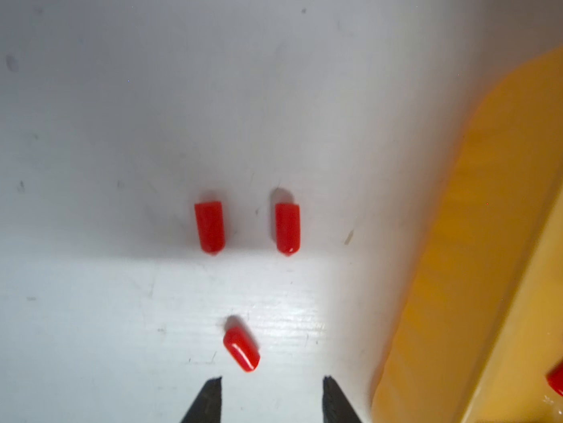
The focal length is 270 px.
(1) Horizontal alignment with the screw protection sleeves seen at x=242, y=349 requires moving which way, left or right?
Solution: left
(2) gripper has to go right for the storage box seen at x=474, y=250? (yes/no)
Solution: yes
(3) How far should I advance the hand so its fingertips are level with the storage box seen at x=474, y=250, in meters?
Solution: approximately 0.03 meters
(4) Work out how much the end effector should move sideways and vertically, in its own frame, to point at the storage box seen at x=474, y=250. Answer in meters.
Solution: 0.08 meters right, 0.03 meters up
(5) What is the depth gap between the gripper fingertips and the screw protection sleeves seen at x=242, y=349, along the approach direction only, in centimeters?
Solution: approximately 4 centimeters
